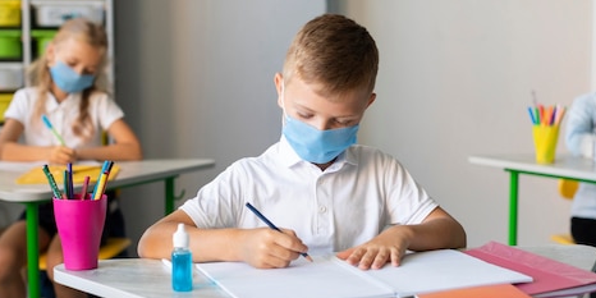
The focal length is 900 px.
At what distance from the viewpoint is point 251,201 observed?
1663 millimetres

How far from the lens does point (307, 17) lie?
159 inches

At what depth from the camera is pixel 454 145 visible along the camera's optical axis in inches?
171

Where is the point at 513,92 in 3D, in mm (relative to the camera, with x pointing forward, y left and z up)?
(4297, -1034, 270)

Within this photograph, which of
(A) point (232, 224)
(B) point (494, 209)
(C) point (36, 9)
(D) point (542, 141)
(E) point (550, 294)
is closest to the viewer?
(E) point (550, 294)

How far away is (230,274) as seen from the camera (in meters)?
1.34

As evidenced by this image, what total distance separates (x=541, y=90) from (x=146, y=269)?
3.23 meters

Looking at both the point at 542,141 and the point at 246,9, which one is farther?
the point at 246,9

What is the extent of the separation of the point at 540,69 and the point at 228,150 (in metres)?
1.53

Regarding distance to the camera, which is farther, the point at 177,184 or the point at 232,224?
the point at 177,184

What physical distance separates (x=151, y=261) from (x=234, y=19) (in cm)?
267

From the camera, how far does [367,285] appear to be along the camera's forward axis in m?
1.27

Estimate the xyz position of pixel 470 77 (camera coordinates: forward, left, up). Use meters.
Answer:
(4.31, -0.83, 0.34)

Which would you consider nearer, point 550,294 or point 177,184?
point 550,294

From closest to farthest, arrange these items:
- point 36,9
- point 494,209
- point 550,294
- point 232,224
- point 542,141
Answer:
point 550,294 < point 232,224 < point 542,141 < point 36,9 < point 494,209

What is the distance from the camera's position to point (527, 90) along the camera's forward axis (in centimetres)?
429

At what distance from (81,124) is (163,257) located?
179 cm

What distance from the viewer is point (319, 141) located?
1.56m

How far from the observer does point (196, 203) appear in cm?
161

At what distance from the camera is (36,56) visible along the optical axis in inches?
146

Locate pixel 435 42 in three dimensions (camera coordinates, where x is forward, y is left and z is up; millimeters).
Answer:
(4305, -658, 509)

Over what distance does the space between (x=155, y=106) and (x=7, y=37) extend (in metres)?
0.71

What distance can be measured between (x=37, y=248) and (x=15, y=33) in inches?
57.9
